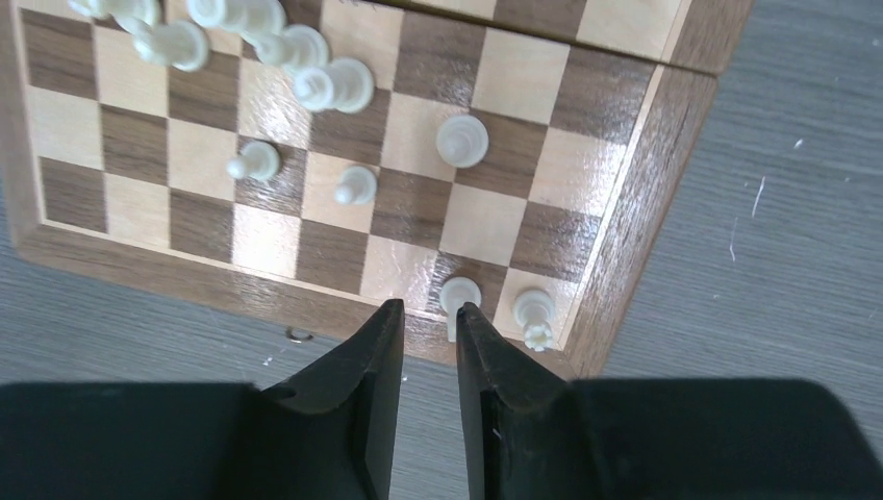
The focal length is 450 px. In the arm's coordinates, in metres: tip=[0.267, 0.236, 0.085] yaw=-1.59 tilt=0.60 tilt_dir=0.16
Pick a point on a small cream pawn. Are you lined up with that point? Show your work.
Small cream pawn: at (357, 188)
Spot straight below the gripper: (442, 266)
Offset right in the image ≈ -0.031 m
Offset up in the image ≈ 0.035 m
Image right, in the arm's axes = (cos(yaw), sin(yaw)) = (cos(-1.59), sin(-1.59)) = (-0.019, -1.000)
Image up, in the arm's axes = (-sin(yaw), cos(yaw)) = (1.000, -0.019)
Move = offset right × image right + offset up × image up = -0.031 × (-0.019, -1.000) + 0.035 × (1.000, -0.019) = (0.036, 0.030) m
New position = tip + move = (0.267, 0.236) + (0.036, 0.030) = (0.303, 0.266) m
Distance to move = √(0.036² + 0.030²) = 0.047 m
Lined up (within 0.02 m)? 0.047 ≥ 0.02, so no
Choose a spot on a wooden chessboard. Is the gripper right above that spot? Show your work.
Wooden chessboard: at (133, 214)
Spot straight below the gripper: (442, 266)
Offset right in the image ≈ -0.141 m
Offset up in the image ≈ 0.020 m
Image right, in the arm's axes = (cos(yaw), sin(yaw)) = (cos(-1.59), sin(-1.59)) = (-0.019, -1.000)
Image up, in the arm's axes = (-sin(yaw), cos(yaw)) = (1.000, -0.019)
Move = offset right × image right + offset up × image up = -0.141 × (-0.019, -1.000) + 0.020 × (1.000, -0.019) = (0.023, 0.141) m
New position = tip + move = (0.267, 0.236) + (0.023, 0.141) = (0.290, 0.377) m
Distance to move = √(0.023² + 0.141²) = 0.143 m
Lined up (within 0.02 m)? 0.143 ≥ 0.02, so no
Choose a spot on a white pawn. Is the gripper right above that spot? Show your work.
White pawn: at (255, 164)
Spot straight below the gripper: (442, 266)
Offset right in the image ≈ -0.072 m
Offset up in the image ≈ 0.045 m
Image right, in the arm's axes = (cos(yaw), sin(yaw)) = (cos(-1.59), sin(-1.59)) = (-0.019, -1.000)
Image up, in the arm's axes = (-sin(yaw), cos(yaw)) = (1.000, -0.019)
Move = offset right × image right + offset up × image up = -0.072 × (-0.019, -1.000) + 0.045 × (1.000, -0.019) = (0.046, 0.071) m
New position = tip + move = (0.267, 0.236) + (0.046, 0.071) = (0.313, 0.307) m
Distance to move = √(0.046² + 0.071²) = 0.085 m
Lined up (within 0.02 m)? 0.085 ≥ 0.02, so no
